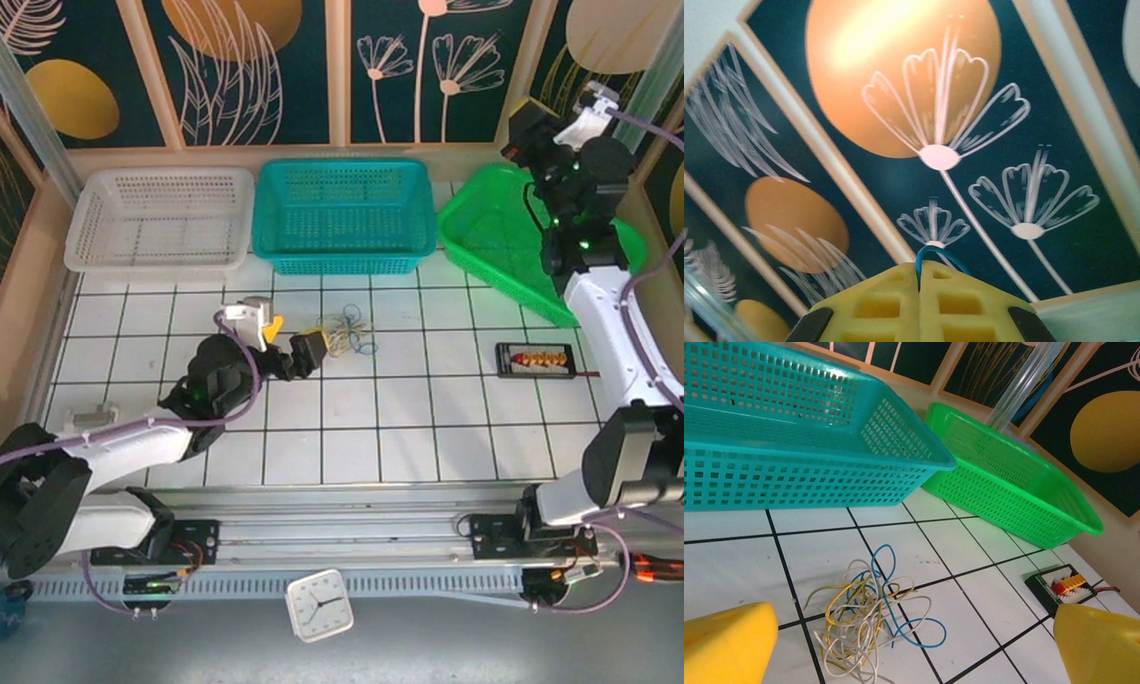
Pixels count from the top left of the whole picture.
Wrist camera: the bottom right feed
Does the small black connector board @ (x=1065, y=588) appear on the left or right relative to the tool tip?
Right.
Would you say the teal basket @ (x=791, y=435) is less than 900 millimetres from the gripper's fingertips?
yes
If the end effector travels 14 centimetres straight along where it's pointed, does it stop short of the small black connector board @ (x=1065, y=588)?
yes
